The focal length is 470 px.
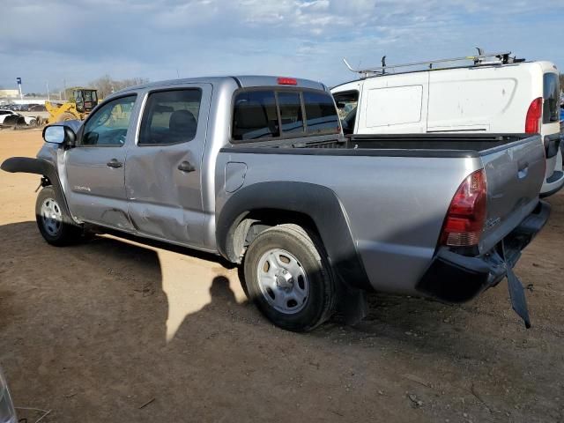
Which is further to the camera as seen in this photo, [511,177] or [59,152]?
[59,152]

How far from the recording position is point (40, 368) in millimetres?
3096

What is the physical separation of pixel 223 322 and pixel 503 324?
215 centimetres

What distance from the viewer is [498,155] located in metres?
2.81

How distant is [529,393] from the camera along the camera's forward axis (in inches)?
108

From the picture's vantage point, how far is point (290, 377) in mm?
2973

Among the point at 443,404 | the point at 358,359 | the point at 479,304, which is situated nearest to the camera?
the point at 443,404

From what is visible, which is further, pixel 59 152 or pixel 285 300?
pixel 59 152

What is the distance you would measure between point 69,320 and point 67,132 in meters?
2.10

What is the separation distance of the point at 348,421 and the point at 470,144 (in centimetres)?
268

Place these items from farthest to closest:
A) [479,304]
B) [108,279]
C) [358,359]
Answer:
[108,279]
[479,304]
[358,359]

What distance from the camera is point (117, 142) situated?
4504mm

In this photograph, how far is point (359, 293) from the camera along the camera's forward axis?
3227 millimetres

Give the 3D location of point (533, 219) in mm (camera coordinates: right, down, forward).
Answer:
(1954, 65, 3639)

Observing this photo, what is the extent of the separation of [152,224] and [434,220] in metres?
2.54

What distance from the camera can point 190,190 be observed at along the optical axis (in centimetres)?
374

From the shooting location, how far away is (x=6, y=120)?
3575 cm

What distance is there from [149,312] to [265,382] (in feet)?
4.63

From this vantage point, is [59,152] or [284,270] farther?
[59,152]

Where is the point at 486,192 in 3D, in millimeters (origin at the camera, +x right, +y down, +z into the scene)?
(1117, -104, 2566)

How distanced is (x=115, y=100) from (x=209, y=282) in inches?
78.2

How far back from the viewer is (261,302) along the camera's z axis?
364 centimetres

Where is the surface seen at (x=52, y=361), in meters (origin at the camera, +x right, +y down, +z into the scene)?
(-1.56, 1.02, 3.18)
